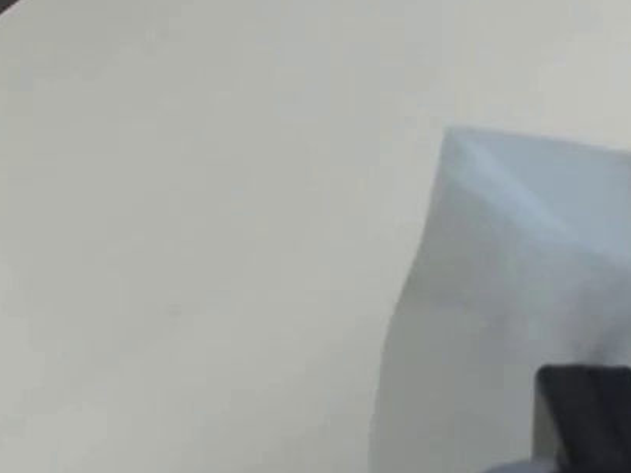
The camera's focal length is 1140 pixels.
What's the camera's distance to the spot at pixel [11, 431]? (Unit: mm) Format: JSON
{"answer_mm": 476}
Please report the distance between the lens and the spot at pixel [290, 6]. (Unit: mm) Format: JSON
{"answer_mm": 461}
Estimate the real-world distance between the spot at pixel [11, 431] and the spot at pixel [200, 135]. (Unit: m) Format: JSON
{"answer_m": 0.146}
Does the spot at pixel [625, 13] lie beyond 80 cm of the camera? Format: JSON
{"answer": false}
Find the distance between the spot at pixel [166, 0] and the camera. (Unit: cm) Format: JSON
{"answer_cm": 47.3}
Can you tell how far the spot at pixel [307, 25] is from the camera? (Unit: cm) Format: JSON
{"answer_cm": 45.9}
